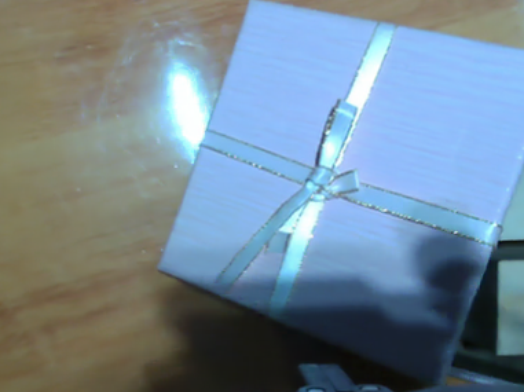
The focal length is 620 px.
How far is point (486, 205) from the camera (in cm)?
27.1
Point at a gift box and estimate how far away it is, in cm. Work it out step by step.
Location: (374, 127)
Opposite edges: (294, 326), (410, 28)
Apparent span = √((410 − 294)² + (326 − 28)²) = 320 px
Physical span ≈ 14.9 cm
Distance = focal length × physical span ÷ apparent span = 620 × 14.9 ÷ 320 = 28.9 cm
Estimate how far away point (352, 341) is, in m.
0.291
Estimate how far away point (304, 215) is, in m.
0.300
